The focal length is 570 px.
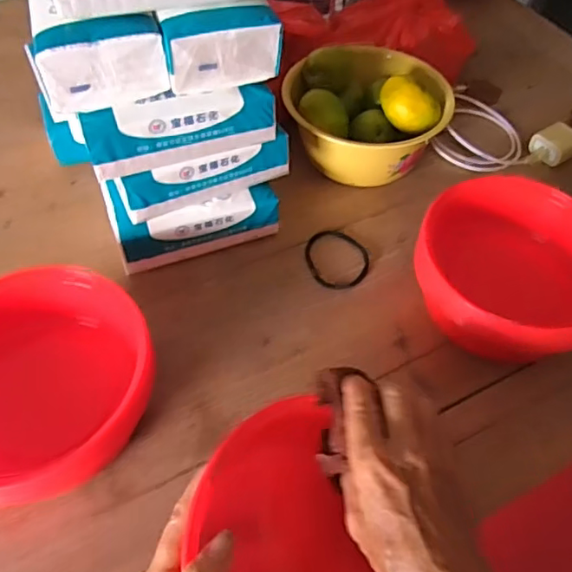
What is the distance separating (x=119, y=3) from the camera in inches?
15.91

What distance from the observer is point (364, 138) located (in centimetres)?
61.4

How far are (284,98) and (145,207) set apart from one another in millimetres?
203

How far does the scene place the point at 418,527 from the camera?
12.58 inches

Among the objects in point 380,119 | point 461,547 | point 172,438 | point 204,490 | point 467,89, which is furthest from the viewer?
point 467,89

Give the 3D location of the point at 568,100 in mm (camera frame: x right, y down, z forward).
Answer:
(394, -259, 760)

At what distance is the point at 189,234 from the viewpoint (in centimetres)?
54.4

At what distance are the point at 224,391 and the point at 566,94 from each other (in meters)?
0.632

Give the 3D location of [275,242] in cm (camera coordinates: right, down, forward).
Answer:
(-1.1, -4.6, 59.1)

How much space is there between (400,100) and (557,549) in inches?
19.90

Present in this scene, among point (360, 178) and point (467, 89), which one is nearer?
point (360, 178)

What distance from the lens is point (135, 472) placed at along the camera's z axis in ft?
1.486

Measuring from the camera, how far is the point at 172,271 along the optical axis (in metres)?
0.562

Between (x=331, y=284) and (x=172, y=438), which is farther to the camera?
(x=331, y=284)

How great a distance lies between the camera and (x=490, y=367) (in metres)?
0.500

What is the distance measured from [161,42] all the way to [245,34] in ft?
0.211

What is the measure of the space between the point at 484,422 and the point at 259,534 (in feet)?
0.667

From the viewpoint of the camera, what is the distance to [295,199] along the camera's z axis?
0.615 m

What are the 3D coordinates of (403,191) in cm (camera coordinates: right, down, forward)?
(13.6, -11.0, 64.5)

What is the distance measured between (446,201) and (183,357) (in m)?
0.271

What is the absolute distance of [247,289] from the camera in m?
0.555

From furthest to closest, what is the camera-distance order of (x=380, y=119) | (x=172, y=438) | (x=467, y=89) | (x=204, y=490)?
(x=467, y=89), (x=380, y=119), (x=172, y=438), (x=204, y=490)

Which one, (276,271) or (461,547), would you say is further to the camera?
(276,271)
